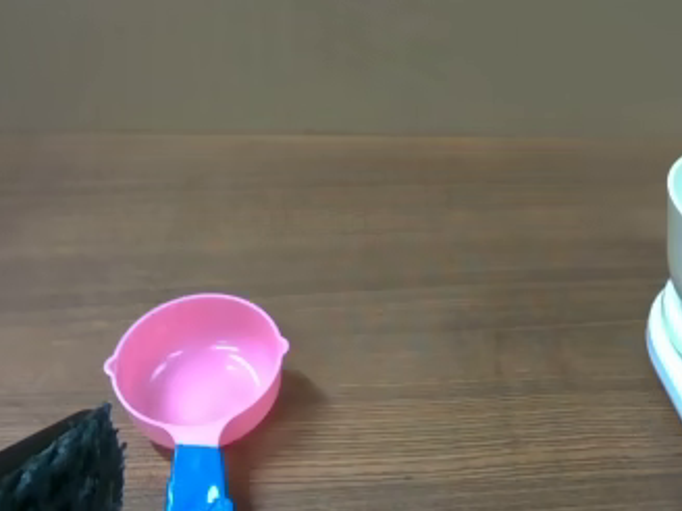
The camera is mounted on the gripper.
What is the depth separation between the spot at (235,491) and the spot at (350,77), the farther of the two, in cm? 28.8
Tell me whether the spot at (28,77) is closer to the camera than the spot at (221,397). No
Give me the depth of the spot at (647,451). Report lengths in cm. 30.4
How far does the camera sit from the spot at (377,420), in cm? 33.1
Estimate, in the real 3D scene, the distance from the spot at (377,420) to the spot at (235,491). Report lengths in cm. 7.1
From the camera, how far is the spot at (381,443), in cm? 31.9
